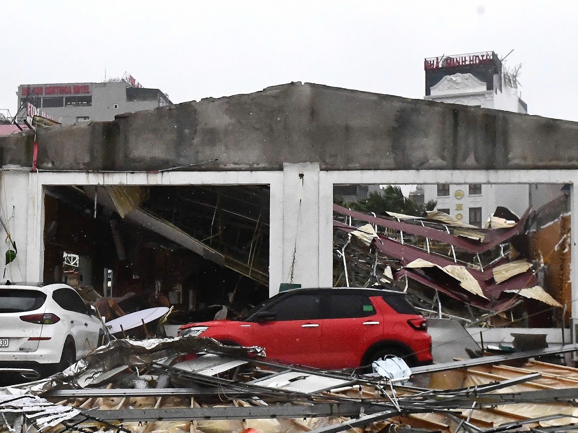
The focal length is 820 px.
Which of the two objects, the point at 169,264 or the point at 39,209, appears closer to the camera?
the point at 39,209

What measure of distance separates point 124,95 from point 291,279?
202ft

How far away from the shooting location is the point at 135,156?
17.4 metres

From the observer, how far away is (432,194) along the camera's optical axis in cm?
6938

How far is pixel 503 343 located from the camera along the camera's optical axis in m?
16.0

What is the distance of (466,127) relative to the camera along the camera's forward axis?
682 inches

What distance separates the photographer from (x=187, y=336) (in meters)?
10.3

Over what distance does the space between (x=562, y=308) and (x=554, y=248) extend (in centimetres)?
199

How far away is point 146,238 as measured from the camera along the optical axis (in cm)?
2291

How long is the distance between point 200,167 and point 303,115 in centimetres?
245

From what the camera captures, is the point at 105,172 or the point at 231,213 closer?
the point at 105,172

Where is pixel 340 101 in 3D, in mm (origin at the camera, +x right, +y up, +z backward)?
(1066, 2412, -17248)

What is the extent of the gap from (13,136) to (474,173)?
9739mm

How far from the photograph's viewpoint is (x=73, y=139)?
1732cm

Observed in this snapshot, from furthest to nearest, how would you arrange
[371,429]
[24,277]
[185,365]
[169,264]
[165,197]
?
1. [169,264]
2. [165,197]
3. [24,277]
4. [185,365]
5. [371,429]

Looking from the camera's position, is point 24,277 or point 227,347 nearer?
point 227,347

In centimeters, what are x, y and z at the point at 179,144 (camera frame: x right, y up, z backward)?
(-234, 155, -1736)

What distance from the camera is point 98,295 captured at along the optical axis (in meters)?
18.8

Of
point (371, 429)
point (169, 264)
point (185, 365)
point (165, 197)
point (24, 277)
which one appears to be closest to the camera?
point (371, 429)

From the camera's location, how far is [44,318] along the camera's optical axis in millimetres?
11611

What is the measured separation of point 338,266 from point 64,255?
788cm

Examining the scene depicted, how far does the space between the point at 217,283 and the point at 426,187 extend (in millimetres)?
51766

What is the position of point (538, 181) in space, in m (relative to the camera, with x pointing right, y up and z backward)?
(5.13, 0.72, -17.22)
